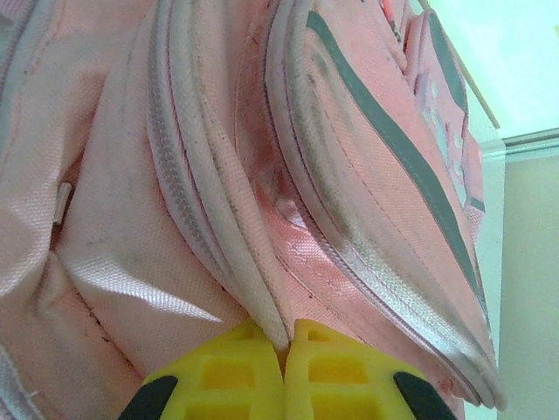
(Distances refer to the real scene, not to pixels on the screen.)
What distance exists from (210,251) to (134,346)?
0.04m

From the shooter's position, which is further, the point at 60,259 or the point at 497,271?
the point at 497,271

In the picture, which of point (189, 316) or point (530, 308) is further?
point (530, 308)

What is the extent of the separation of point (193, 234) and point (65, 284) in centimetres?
4.0

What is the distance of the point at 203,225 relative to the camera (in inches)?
3.03

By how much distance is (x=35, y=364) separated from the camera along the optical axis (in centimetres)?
8.2

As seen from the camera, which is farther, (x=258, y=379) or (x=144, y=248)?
(x=144, y=248)

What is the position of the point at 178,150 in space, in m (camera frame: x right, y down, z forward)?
(-0.023, -0.013, 0.076)

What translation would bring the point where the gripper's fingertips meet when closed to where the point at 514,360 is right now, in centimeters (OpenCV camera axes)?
(40.0, 22.2, 48.7)

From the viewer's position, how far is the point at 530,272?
612 millimetres

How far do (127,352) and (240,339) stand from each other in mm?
36

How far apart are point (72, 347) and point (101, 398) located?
0.048 feet

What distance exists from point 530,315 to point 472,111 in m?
0.36

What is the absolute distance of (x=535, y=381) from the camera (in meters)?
0.55

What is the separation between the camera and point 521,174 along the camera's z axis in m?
0.69

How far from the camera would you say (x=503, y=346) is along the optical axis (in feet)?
1.96

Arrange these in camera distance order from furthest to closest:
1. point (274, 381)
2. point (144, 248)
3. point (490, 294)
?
point (490, 294)
point (144, 248)
point (274, 381)

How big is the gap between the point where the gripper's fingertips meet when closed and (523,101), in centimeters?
71.2

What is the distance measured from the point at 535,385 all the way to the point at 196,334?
685 mm

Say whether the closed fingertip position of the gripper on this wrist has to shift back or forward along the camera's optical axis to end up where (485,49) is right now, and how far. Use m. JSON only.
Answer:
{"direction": "forward", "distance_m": 0.431}

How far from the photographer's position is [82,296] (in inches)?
3.55

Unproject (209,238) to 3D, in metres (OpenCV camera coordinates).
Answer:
(-0.016, 0.006, 0.077)

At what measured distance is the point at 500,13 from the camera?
470 millimetres

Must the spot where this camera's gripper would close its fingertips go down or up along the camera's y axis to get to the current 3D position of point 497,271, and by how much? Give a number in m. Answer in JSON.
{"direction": "down", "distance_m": 0.071}

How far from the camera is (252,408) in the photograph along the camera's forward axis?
0.185 ft

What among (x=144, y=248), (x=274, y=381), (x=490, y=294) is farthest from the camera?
(x=490, y=294)

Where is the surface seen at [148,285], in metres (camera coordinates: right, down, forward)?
(-0.033, 0.019, 0.086)
